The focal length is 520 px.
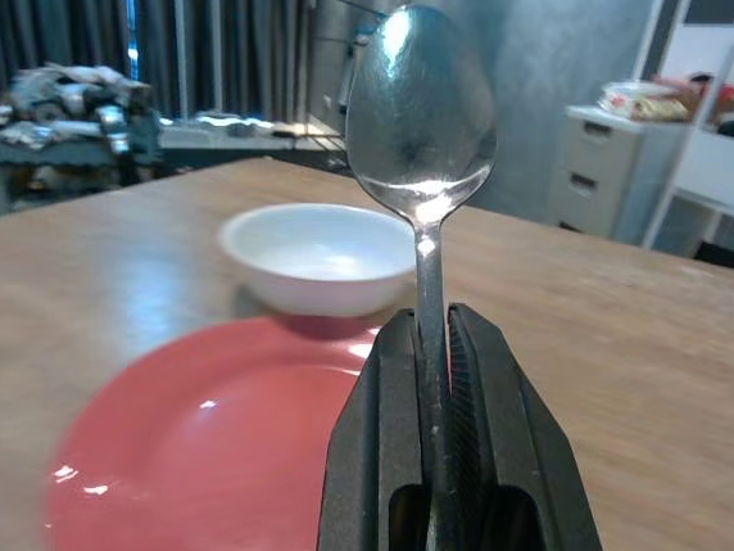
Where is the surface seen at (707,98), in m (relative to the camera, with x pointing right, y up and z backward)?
(0.806, 0.419, -1.209)

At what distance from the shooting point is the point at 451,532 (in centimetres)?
7.1

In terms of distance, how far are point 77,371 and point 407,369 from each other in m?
0.273

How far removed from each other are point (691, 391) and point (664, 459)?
8.4 centimetres

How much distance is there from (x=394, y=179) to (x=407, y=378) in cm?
6.0

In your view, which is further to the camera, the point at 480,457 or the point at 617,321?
the point at 617,321

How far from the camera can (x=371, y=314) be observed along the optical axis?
369mm

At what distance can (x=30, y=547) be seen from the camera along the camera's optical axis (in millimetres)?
198

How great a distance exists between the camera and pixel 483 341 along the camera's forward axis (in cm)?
8.5

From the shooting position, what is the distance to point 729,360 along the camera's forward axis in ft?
1.234

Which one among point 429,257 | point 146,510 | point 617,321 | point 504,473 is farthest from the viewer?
point 617,321

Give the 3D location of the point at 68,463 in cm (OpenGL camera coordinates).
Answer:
(-12.4, -7.8, -22.1)

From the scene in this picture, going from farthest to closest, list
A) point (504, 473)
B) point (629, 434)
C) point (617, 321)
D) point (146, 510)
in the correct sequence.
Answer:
point (617, 321)
point (629, 434)
point (146, 510)
point (504, 473)

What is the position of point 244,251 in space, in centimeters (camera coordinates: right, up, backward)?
(-9.2, 1.9, -39.4)

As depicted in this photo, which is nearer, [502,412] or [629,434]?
[502,412]

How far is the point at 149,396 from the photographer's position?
268 mm

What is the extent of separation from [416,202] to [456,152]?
0.050 ft

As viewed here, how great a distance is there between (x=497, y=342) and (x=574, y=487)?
2.4 centimetres

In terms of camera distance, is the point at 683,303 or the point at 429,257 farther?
the point at 683,303

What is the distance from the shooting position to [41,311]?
1.138 ft

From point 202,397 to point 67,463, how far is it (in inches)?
2.67

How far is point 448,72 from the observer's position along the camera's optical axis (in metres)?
0.123

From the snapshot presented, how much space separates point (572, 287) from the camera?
1.538 ft
